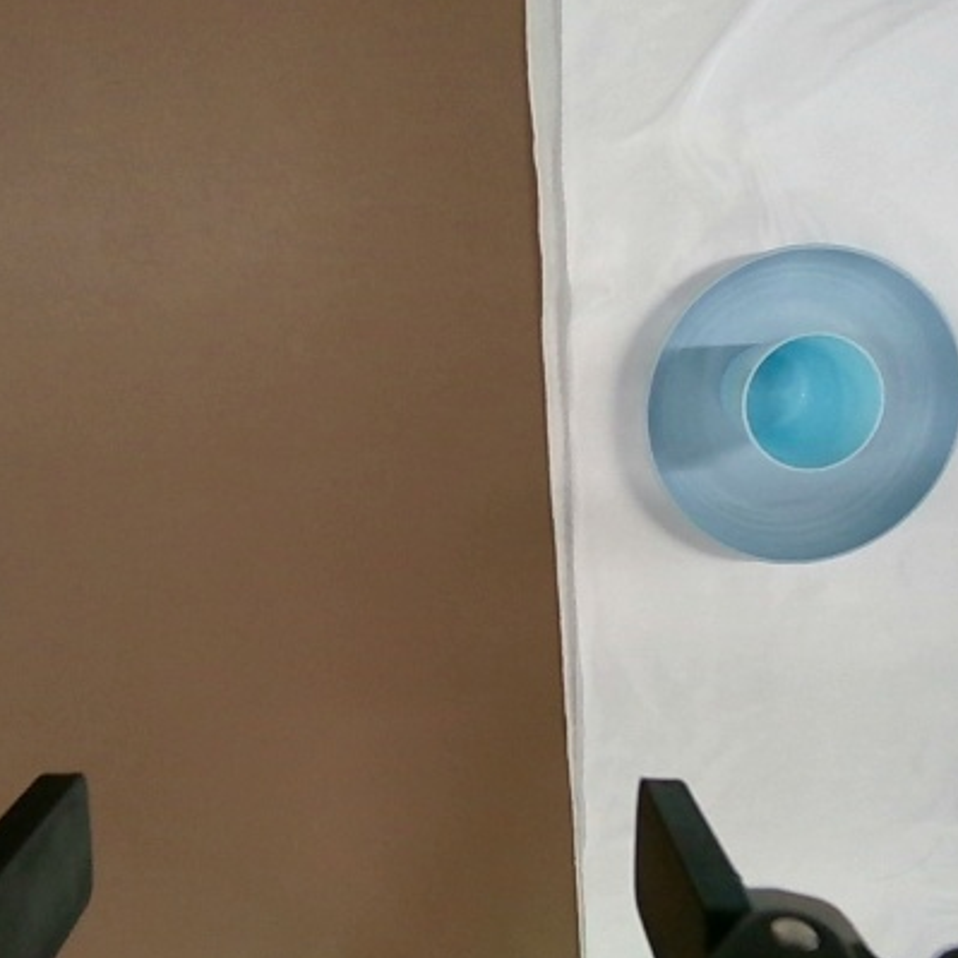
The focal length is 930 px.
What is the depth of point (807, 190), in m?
0.57
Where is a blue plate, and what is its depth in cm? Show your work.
Pixel: (762, 507)
Edge pixels: (691, 518), (920, 289)
Size in pixels = √((920 − 691)² + (518 − 289)²) = 324 px
Actual size ≈ 20.0 cm
Depth = focal length × actual size / size in pixels = 930 × 20.0 / 324 = 57.4 cm
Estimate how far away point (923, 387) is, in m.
0.59
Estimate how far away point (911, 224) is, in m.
0.58
